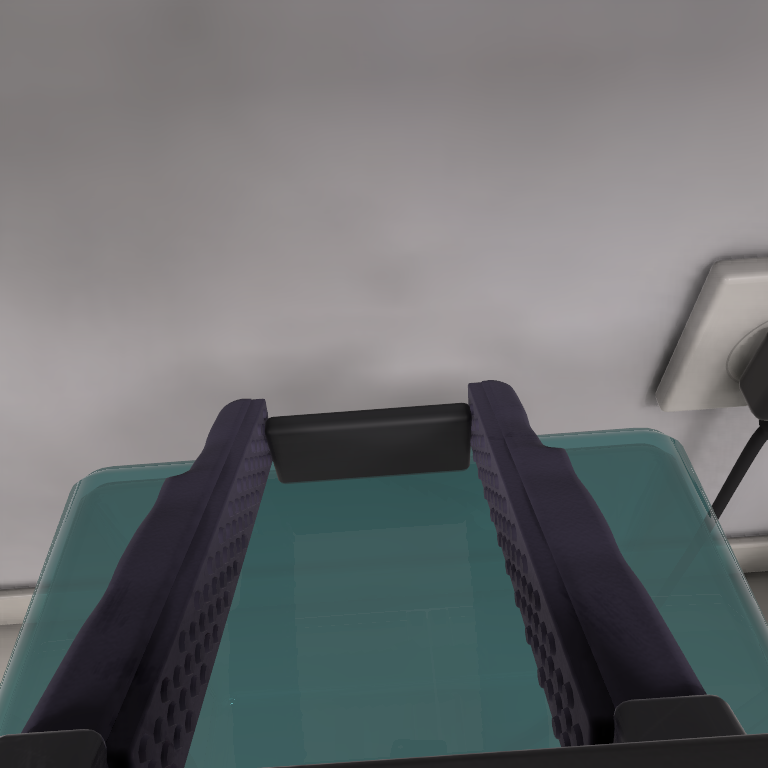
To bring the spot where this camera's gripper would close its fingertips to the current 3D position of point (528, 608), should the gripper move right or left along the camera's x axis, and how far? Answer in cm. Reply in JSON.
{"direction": "right", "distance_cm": 2.6}

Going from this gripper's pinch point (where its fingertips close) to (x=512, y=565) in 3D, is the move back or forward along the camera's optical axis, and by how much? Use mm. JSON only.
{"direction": "back", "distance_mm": 54}

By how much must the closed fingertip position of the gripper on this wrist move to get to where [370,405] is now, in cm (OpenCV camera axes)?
(-0.2, 0.1, 13.6)

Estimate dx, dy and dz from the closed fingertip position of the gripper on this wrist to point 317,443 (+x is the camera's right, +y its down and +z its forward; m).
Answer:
(-0.012, 0.005, -0.010)

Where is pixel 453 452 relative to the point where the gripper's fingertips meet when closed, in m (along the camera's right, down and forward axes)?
(0.021, 0.008, -0.005)

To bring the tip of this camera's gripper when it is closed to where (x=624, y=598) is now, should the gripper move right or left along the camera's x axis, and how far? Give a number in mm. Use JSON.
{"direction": "right", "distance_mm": 36}

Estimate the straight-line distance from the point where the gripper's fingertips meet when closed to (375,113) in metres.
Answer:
0.09

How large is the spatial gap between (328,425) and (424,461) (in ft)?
0.09

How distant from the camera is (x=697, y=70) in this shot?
0.609 ft

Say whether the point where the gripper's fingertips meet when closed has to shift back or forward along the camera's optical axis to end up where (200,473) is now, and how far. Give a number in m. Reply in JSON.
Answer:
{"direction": "back", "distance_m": 0.039}

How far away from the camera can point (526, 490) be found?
4.55 inches

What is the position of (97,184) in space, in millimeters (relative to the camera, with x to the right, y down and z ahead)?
(-90, -63, 205)

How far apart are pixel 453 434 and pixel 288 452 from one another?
0.133 ft

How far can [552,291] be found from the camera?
0.826 feet

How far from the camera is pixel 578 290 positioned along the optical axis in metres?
0.25

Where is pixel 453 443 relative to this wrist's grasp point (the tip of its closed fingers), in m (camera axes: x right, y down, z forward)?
(0.021, 0.005, -0.008)

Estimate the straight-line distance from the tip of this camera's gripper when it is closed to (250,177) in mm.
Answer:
92

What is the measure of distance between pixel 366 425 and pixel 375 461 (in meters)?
0.01

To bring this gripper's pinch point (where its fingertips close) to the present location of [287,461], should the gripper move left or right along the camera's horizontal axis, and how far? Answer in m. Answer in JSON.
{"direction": "left", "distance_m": 0.020}

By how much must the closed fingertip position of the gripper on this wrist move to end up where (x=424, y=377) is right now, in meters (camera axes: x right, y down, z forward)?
(0.022, -0.012, 0.121)
